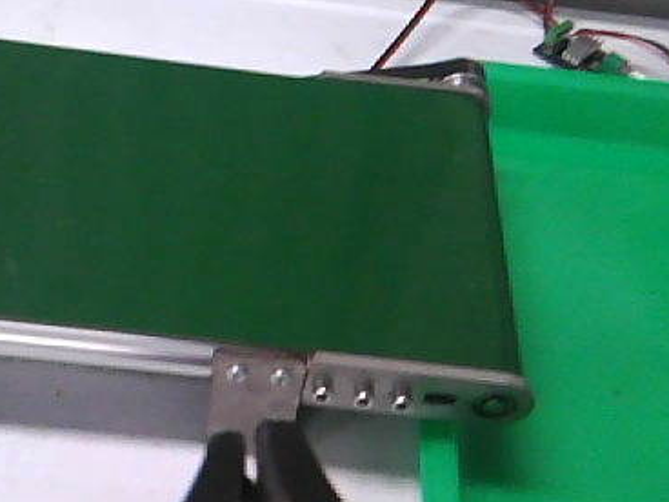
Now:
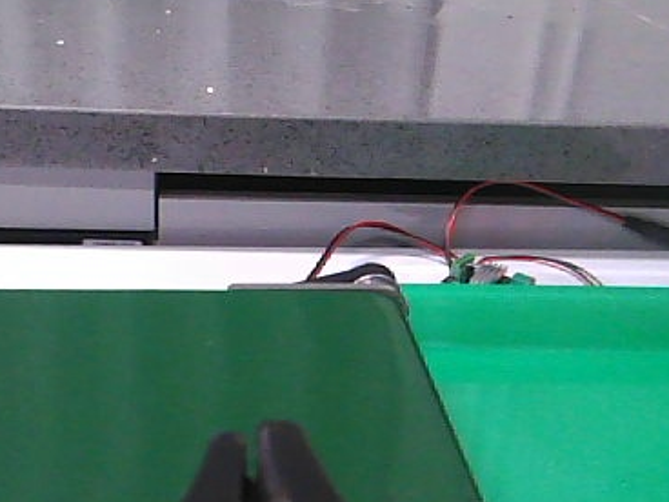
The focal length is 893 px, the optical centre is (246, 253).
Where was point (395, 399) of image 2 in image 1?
[457, 222]
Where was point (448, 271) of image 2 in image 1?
[542, 37]
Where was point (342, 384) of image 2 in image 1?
[411, 200]
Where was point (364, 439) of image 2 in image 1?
[422, 262]
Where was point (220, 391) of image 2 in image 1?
[299, 195]
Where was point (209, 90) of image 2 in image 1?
out of view
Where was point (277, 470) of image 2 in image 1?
on the gripper
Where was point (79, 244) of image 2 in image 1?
out of view
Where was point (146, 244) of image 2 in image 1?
out of view
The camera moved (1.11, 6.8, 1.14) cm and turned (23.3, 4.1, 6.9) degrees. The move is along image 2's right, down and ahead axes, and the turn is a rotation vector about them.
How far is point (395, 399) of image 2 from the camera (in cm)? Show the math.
In image 1: (457, 222)
Lens distortion: small
Without the rotation = (457, 222) rotated by (-23.3, -4.1, -6.9) degrees = (419, 575)
Disparity in y = 575 − 399 = 176 px
Pixels from centre = 575 − 253 = 322 px
Depth = (focal length × move down − pixels from centre × move ahead) / disparity = (893 × 6.8 − 322 × 1.14) / 176 = (6072.4 − 367.08) / 176 = 5705.32 / 176 = 32.4 cm
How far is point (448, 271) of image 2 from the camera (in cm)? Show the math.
In image 1: (542, 37)
Lens distortion: small
Without the rotation = (542, 37) rotated by (-23.3, -4.1, -6.9) degrees = (461, 377)
Disparity in y = 377 − 271 = 106 px
Pixels from centre = 377 − 253 = 124 px
Depth = (focal length × move down − pixels from centre × move ahead) / disparity = (893 × 6.8 − 124 × 1.14) / 106 = (6072.4 − 141.36) / 106 = 5931.04 / 106 = 56.0 cm
